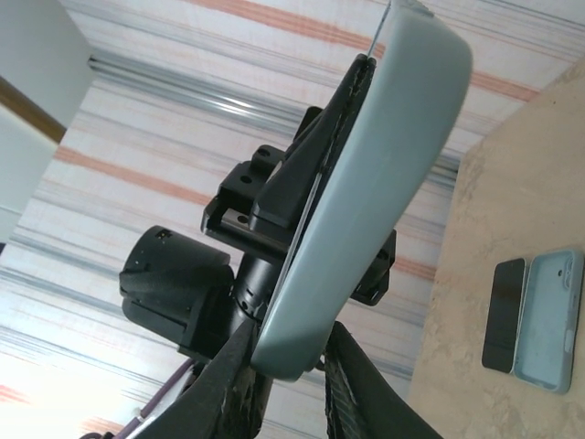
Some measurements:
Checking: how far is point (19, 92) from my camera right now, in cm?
193.9

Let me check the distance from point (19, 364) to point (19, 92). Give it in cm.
178.0

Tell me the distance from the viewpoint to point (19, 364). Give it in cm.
75.9

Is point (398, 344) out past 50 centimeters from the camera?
Yes

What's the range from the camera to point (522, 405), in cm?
40.0

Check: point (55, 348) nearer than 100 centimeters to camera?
Yes

